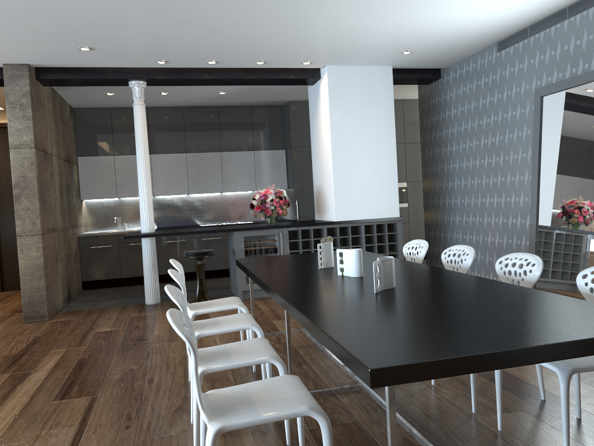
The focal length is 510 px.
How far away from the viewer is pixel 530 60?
563 centimetres

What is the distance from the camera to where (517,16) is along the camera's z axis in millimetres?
5285

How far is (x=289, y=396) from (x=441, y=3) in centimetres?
411

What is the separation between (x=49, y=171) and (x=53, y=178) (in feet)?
0.81

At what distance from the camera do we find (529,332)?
1.81 metres

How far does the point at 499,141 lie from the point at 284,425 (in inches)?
186

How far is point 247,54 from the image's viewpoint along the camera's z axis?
609 centimetres

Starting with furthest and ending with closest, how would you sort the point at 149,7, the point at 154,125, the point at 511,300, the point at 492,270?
the point at 154,125
the point at 492,270
the point at 149,7
the point at 511,300

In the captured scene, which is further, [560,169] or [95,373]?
[560,169]

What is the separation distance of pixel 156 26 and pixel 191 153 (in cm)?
416

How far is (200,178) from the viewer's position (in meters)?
9.07

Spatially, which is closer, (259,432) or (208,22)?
(259,432)

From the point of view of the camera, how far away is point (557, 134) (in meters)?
5.22

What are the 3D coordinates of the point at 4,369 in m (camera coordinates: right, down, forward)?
(-2.40, 1.20, 4.22)

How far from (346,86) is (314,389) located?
15.0 ft

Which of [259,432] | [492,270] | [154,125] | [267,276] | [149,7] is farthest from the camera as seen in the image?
[154,125]

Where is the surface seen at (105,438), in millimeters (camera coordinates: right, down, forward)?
(-1051, 1182, 2821)

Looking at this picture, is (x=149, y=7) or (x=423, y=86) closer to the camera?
(x=149, y=7)

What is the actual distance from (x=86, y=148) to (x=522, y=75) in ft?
22.0

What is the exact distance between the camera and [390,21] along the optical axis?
17.1 feet

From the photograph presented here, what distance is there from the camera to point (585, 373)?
11.1 ft

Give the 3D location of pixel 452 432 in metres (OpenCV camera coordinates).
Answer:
(0.80, 1.08, 2.65)

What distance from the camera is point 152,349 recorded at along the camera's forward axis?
14.9 ft
